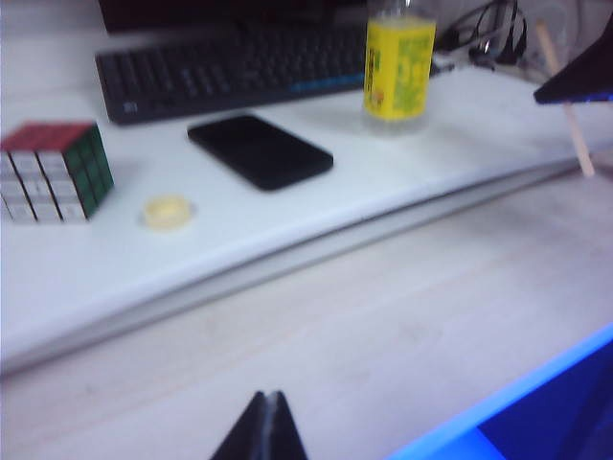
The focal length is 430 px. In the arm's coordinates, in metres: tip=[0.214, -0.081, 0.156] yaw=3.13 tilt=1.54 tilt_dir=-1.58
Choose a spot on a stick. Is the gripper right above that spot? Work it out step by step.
Stick: pixel (554, 66)
Going straight down, the gripper lands: below the picture
Offset right in the picture ≈ 0.199 m
Offset up in the picture ≈ 0.312 m
Picture right, in the arm's axes = (cos(yaw), sin(yaw)) = (cos(3.13), sin(3.13)) = (-1.000, 0.012)
Picture up, in the arm's axes = (-sin(yaw), cos(yaw)) = (-0.012, -1.000)
Move = offset right × picture right + offset up × picture up = 0.199 × (-1.000, 0.012) + 0.312 × (-0.012, -1.000) = (-0.203, -0.310) m
Goal = tip + move = (0.214, -0.081) + (-0.203, -0.310) = (0.011, -0.391) m
Distance to move = √((-0.203)² + (-0.310)²) = 0.371 m
Lined up (within 0.02 m)? 0.371 ≥ 0.02, so no
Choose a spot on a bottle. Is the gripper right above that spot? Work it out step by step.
Bottle: pixel (400, 24)
Going straight down, the gripper lands: below the picture
Offset right in the picture ≈ 0.083 m
Offset up in the picture ≈ 0.371 m
Picture right, in the arm's axes = (cos(yaw), sin(yaw)) = (cos(3.13), sin(3.13)) = (-1.000, 0.012)
Picture up, in the arm's axes = (-sin(yaw), cos(yaw)) = (-0.012, -1.000)
Move = offset right × picture right + offset up × picture up = 0.083 × (-1.000, 0.012) + 0.371 × (-0.012, -1.000) = (-0.087, -0.370) m
Goal = tip + move = (0.214, -0.081) + (-0.087, -0.370) = (0.127, -0.451) m
Distance to move = √((-0.087)² + (-0.370)²) = 0.380 m
Lined up (within 0.02 m)? 0.380 ≥ 0.02, so no
